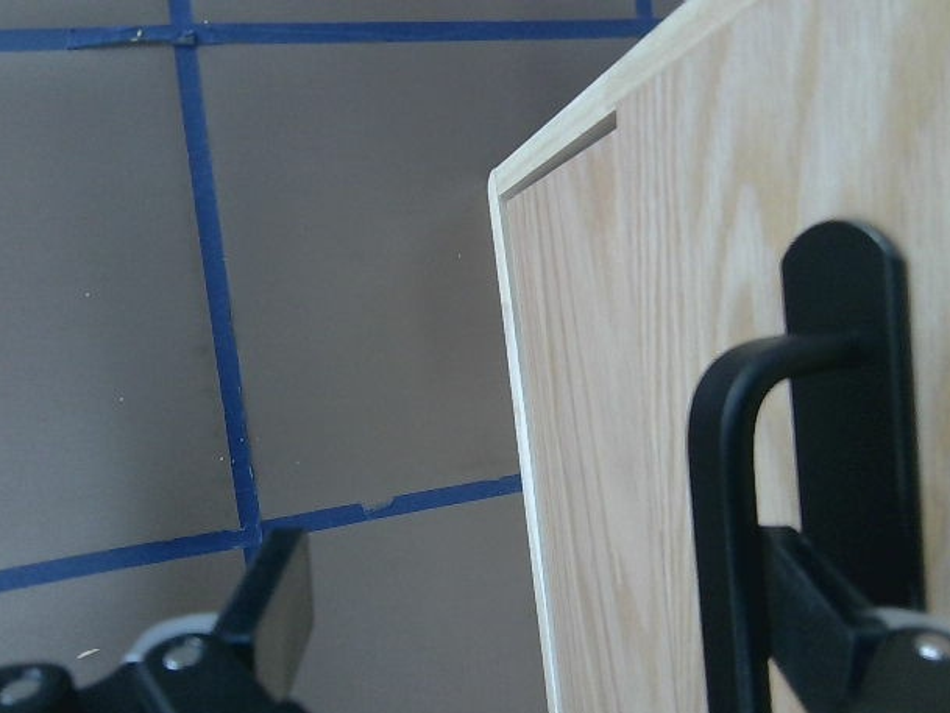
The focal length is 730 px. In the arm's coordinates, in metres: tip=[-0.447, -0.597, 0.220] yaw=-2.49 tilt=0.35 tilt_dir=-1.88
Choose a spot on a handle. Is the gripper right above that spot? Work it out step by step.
Handle: pixel (727, 546)
Spot straight below the gripper: (385, 447)
Offset right in the image ≈ 0.031 m
Offset up in the image ≈ 0.004 m
Image right, in the arm's axes = (cos(yaw), sin(yaw)) = (cos(-2.49), sin(-2.49)) = (-0.795, -0.606)
Image up, in the arm's axes = (-sin(yaw), cos(yaw)) = (0.606, -0.795)
Move = offset right × image right + offset up × image up = 0.031 × (-0.795, -0.606) + 0.004 × (0.606, -0.795) = (-0.022, -0.022) m
New position = tip + move = (-0.447, -0.597) + (-0.022, -0.022) = (-0.469, -0.619) m
Distance to move = √((-0.022)² + (-0.022)²) = 0.031 m
Lined up (within 0.02 m)? 0.031 ≥ 0.02, so no
